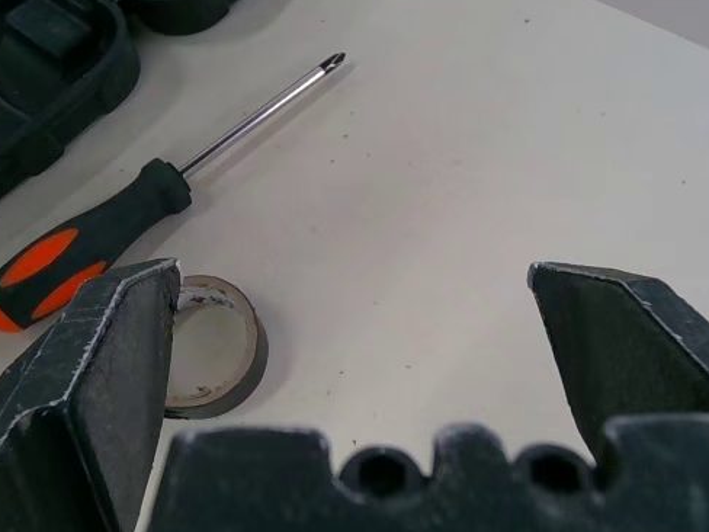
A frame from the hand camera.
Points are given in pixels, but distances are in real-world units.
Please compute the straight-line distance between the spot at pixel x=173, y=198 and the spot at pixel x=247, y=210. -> 3.1 centimetres
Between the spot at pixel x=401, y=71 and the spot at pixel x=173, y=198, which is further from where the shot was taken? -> the spot at pixel x=401, y=71
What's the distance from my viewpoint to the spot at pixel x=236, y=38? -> 28.2 centimetres
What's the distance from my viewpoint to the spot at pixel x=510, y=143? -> 25.1 centimetres
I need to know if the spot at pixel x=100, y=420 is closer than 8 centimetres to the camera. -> yes
